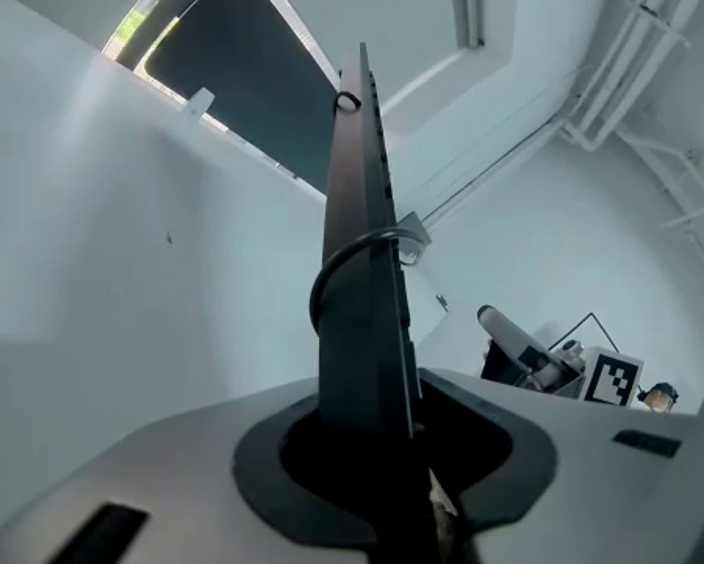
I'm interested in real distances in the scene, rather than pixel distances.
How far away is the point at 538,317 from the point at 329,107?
7.307ft

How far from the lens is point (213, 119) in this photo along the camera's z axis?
38.6 cm

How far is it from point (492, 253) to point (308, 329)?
203.3 centimetres

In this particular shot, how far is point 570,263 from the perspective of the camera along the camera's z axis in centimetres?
155.2

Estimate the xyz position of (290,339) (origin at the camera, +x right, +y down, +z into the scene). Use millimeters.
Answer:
(-71, 65, 269)

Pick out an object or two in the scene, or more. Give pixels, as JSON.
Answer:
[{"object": "black keyboard", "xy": [366, 278]}]

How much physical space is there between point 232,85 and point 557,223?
7.861ft

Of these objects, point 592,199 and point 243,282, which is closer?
point 243,282

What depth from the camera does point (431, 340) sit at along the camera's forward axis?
2125 mm

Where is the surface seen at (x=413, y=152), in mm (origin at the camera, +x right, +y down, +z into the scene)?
(264, -574, 926)

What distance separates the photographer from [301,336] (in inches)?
11.29

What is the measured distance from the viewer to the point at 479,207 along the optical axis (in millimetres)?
1861

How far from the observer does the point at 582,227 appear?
1474 millimetres

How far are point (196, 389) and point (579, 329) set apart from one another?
7.427ft

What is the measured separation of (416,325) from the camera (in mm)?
761

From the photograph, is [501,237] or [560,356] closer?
[560,356]

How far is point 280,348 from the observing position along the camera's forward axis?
9.78 inches

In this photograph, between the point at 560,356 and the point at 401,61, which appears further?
the point at 401,61
